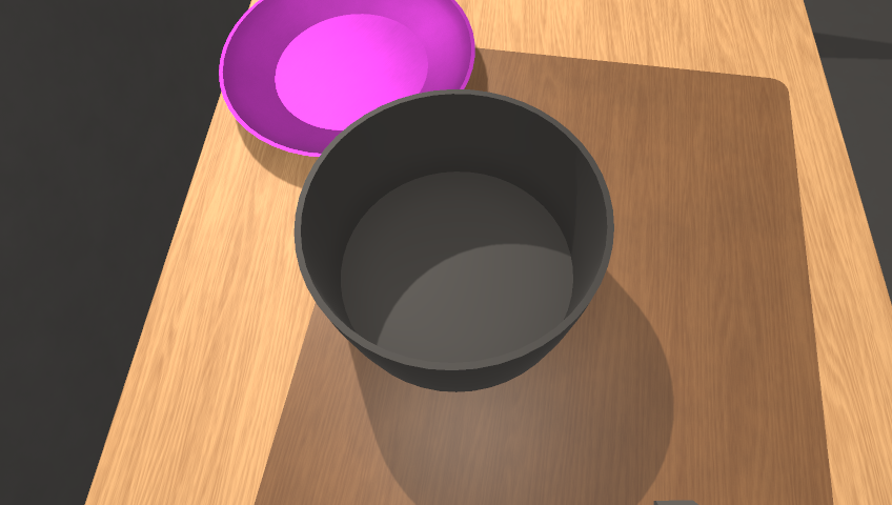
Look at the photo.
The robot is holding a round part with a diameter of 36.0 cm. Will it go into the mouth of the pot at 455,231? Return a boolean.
False
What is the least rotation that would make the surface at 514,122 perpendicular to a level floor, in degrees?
2
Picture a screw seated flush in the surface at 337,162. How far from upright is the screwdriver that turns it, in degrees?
88
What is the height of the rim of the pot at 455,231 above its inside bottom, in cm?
10.2
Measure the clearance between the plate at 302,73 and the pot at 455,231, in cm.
2.0
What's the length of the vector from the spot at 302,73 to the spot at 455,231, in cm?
26.1
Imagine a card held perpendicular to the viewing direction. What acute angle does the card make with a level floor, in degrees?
26
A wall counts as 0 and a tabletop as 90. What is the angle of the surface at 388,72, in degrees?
90
